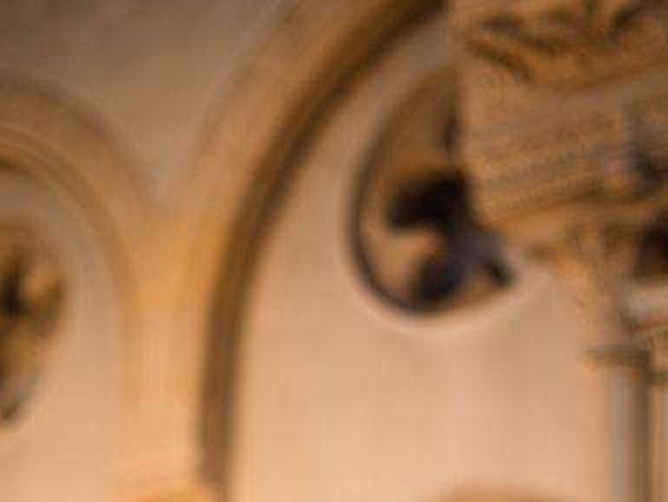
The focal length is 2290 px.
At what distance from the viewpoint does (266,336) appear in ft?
37.2

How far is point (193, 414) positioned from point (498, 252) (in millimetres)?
1754

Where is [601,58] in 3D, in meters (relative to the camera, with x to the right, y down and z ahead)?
(0.98, -0.71, 8.42)

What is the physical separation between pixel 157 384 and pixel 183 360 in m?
0.19

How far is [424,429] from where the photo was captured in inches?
410

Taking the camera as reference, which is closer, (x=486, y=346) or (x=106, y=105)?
(x=486, y=346)

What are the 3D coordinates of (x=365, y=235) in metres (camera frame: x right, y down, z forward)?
(0.15, -0.08, 11.09)

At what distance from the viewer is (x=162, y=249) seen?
1171cm

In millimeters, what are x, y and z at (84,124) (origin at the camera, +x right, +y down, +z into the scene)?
(-1344, -681, 12317)

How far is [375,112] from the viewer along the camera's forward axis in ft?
36.8

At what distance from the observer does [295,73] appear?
11401mm

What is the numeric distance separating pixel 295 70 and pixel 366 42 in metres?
0.39

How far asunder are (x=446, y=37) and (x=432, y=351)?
1599 millimetres

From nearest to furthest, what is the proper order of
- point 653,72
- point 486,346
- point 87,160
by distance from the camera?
point 653,72, point 486,346, point 87,160

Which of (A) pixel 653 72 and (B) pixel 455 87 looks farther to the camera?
(B) pixel 455 87

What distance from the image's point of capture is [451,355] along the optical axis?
10372 millimetres

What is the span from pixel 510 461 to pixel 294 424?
1383 millimetres

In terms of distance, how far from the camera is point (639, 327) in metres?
8.56

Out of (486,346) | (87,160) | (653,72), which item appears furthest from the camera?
(87,160)

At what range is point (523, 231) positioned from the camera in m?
8.76

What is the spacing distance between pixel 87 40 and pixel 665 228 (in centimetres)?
493

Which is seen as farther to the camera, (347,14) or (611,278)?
(347,14)

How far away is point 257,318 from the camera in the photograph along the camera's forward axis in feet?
37.5
